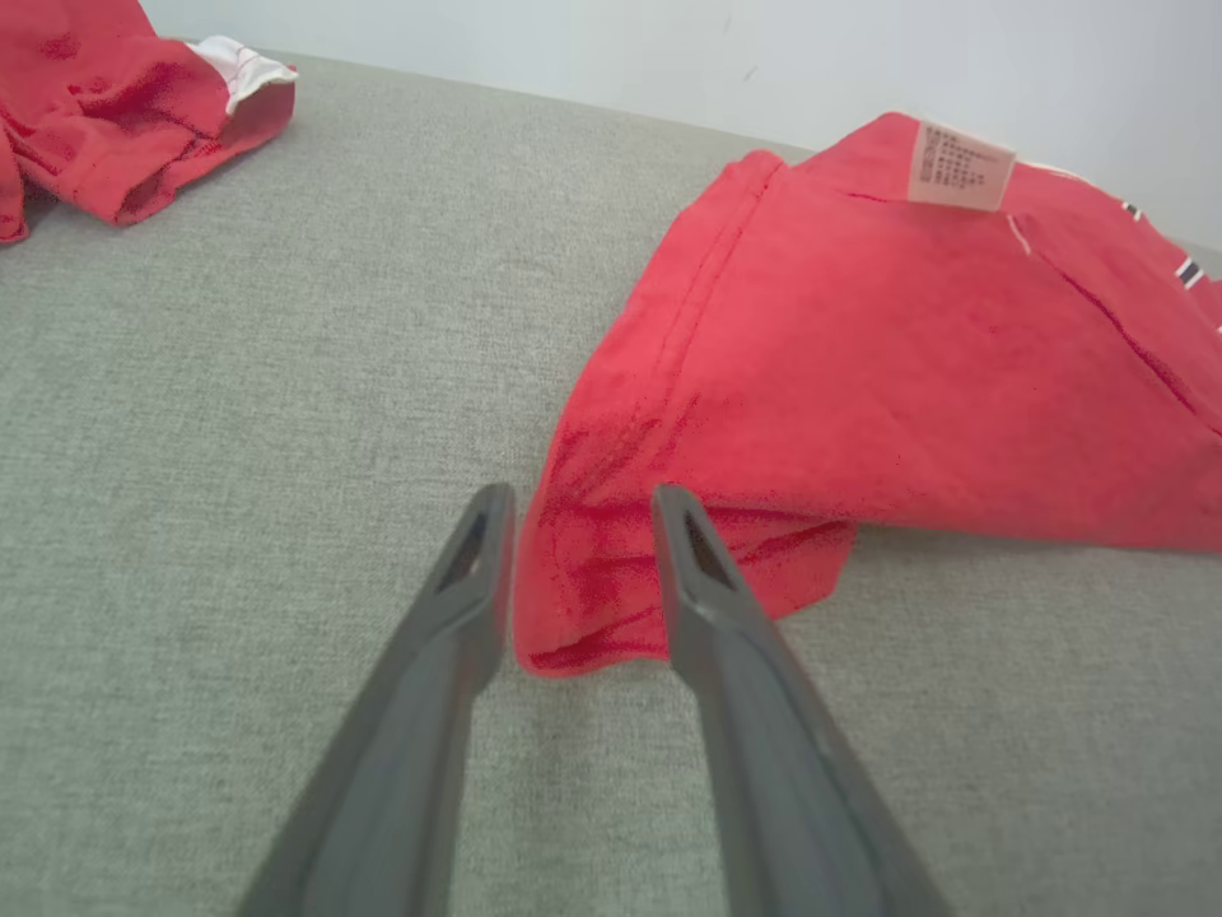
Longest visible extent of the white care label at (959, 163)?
Roughly 1.1 inches.
